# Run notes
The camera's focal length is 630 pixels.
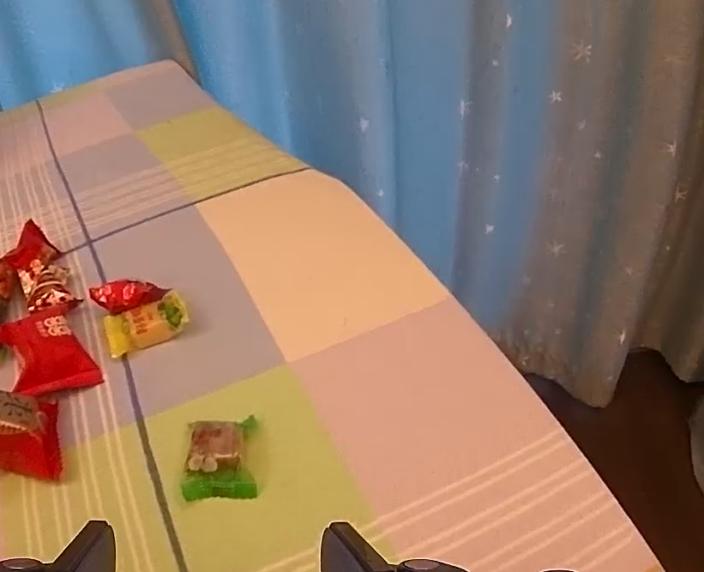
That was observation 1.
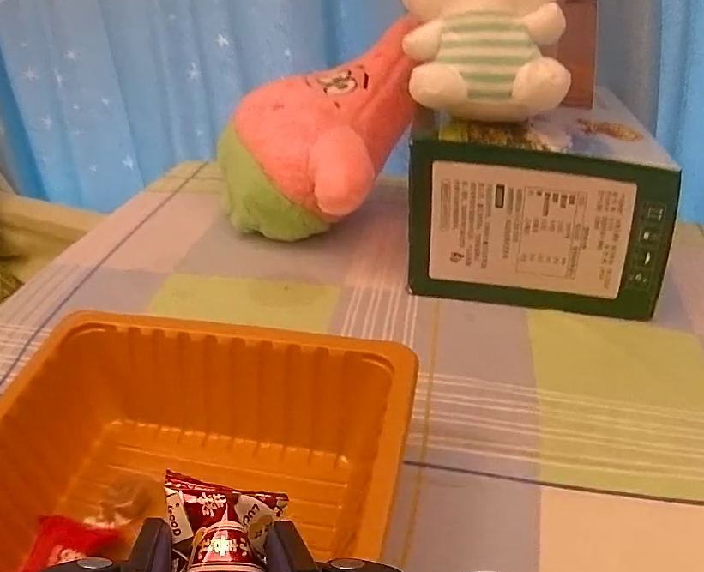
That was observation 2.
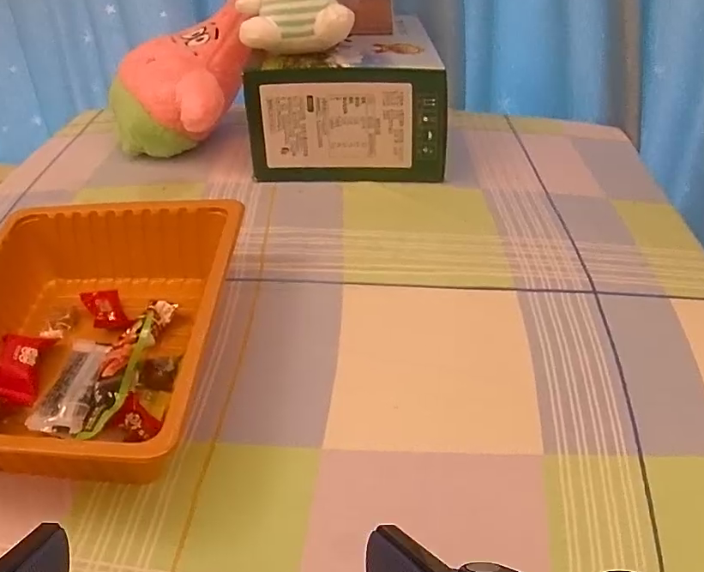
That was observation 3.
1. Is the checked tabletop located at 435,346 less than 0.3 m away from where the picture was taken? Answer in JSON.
{"value": false}
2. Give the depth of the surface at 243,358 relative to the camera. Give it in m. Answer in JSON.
{"value_m": 0.468}
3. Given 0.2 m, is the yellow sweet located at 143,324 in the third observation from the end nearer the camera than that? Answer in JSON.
{"value": false}
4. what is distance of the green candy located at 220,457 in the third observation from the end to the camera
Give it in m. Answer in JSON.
{"value_m": 0.252}
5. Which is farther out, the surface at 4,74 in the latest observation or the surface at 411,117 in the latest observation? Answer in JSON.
{"value": "surface at 4,74 in the latest observation"}
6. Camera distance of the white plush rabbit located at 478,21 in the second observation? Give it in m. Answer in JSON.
{"value_m": 0.437}
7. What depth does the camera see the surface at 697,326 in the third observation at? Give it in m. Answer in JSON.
{"value_m": 0.508}
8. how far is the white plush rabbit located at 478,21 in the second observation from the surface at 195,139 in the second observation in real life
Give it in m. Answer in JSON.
{"value_m": 0.713}
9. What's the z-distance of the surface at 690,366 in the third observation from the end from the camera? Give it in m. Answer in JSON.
{"value_m": 1.255}
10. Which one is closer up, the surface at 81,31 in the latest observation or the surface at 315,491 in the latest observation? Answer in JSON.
{"value": "surface at 315,491 in the latest observation"}
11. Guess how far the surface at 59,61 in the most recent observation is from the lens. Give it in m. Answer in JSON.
{"value_m": 1.144}
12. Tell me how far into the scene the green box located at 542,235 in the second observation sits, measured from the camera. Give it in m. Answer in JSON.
{"value_m": 0.464}
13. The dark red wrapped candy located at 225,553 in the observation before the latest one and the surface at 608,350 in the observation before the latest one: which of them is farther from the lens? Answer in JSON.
{"value": "surface at 608,350 in the observation before the latest one"}
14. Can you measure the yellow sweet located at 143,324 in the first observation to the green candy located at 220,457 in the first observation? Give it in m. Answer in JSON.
{"value_m": 0.104}
